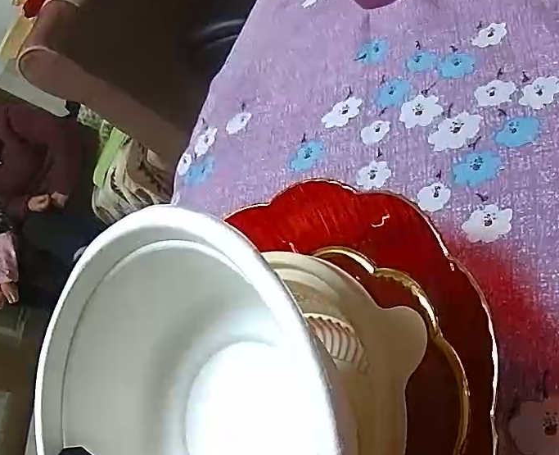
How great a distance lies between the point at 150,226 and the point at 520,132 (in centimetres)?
15.9

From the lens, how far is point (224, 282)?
0.166m

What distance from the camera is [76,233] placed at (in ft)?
6.139

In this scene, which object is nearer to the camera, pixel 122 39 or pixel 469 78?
pixel 469 78

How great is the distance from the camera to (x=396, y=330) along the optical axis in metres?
0.146

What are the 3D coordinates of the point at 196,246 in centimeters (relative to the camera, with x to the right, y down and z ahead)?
(-2.5, 0.5, 15.3)

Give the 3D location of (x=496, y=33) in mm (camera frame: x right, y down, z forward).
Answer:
(111, -111, 240)

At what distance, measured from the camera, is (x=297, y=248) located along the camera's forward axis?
22.0 cm

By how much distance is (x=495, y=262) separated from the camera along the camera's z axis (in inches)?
7.25

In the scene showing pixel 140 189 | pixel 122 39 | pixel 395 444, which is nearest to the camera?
pixel 395 444

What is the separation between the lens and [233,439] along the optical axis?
0.173 metres

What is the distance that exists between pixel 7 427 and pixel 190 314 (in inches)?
120.95

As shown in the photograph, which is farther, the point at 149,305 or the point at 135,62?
the point at 135,62

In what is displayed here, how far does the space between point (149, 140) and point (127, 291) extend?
137.2 cm

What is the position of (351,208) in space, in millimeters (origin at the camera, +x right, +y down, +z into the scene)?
(28, -8, 194)

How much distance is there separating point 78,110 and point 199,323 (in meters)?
2.424

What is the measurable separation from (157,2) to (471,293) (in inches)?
57.26

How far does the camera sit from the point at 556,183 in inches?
7.09

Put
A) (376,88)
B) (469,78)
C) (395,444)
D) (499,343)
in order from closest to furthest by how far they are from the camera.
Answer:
(395,444) < (499,343) < (469,78) < (376,88)

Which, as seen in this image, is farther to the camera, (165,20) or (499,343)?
(165,20)

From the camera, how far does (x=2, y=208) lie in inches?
75.71

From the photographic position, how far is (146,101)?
4.373 ft

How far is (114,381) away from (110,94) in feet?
4.067
